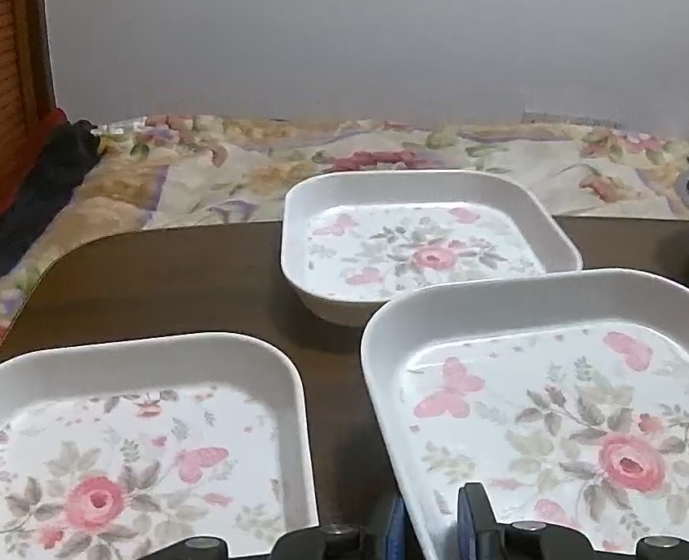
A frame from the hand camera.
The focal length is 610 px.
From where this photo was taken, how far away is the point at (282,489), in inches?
7.5
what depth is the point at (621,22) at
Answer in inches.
72.6
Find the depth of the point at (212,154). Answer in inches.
47.0
